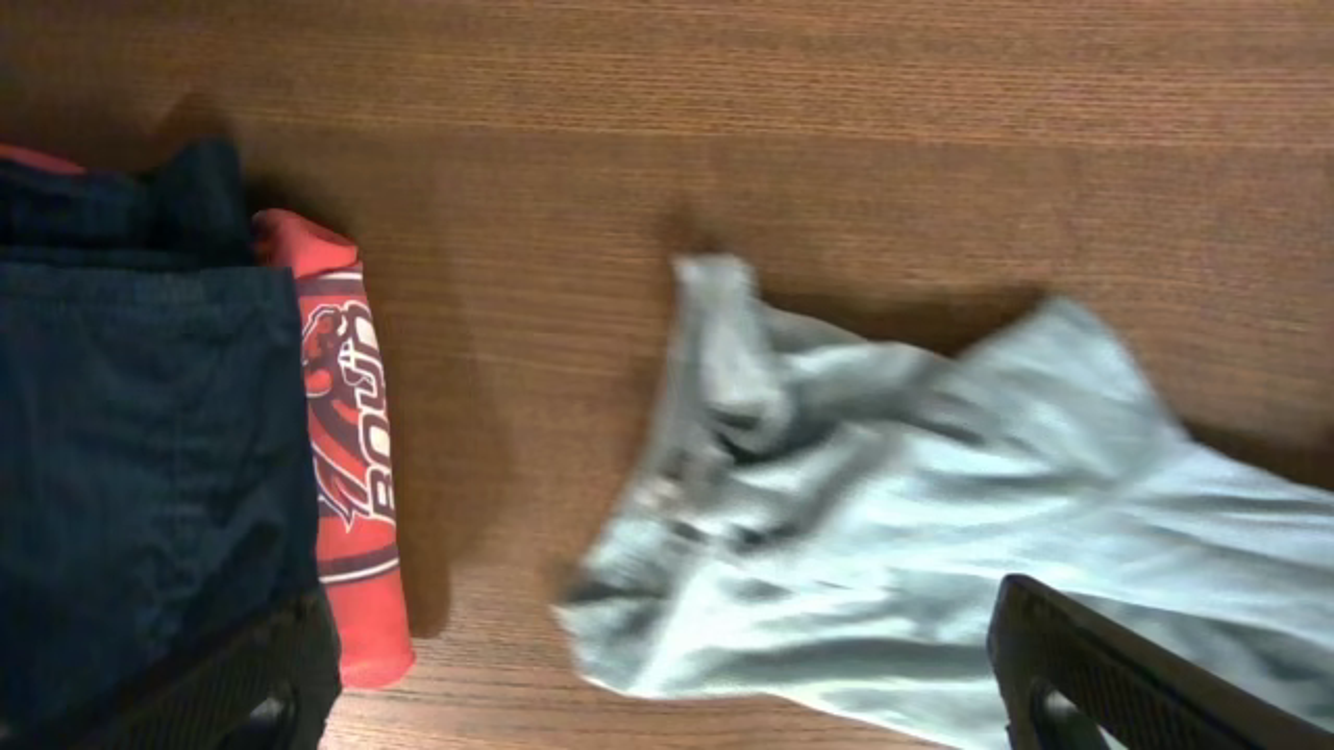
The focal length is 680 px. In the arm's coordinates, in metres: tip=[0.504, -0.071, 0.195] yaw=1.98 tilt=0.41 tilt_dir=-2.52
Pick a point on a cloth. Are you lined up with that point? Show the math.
Cloth: pixel (303, 248)
Going straight down, the gripper lands at: (708, 431)
Gap right in the picture ≈ -0.161 m
Gap up in the picture ≈ 0.073 m
Picture right, in the arm's axes = (cos(yaw), sin(yaw)) = (cos(1.98), sin(1.98)) = (-0.398, 0.917)
Picture up, in the arm's axes = (-sin(yaw), cos(yaw)) = (-0.917, -0.398)
Move = gap right · picture right + gap up · picture up = -0.161 · (-0.398, 0.917) + 0.073 · (-0.917, -0.398) = (-0.003, -0.177) m
New position = tip + move = (0.504, -0.071) + (-0.003, -0.177) = (0.501, -0.248) m
Length of the move = √((-0.003)² + (-0.177)²) = 0.177 m
Lined up (within 0.02 m)? 0.177 ≥ 0.02, so no
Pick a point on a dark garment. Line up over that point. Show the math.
Dark garment: pixel (155, 438)
Going straight down, the gripper lands at: (708, 431)
Gap right in the picture ≈ -0.198 m
Gap up in the picture ≈ 0.000 m
Picture right, in the arm's axes = (cos(yaw), sin(yaw)) = (cos(1.98), sin(1.98)) = (-0.398, 0.917)
Picture up, in the arm's axes = (-sin(yaw), cos(yaw)) = (-0.917, -0.398)
Move = gap right · picture right + gap up · picture up = -0.198 · (-0.398, 0.917) + 0.000 · (-0.917, -0.398) = (0.079, -0.182) m
New position = tip + move = (0.504, -0.071) + (0.079, -0.182) = (0.583, -0.253) m
Length of the move = √(0.079² + (-0.182)²) = 0.198 m
Lined up before moving (within 0.02 m)? 0.198 ≥ 0.02, so no
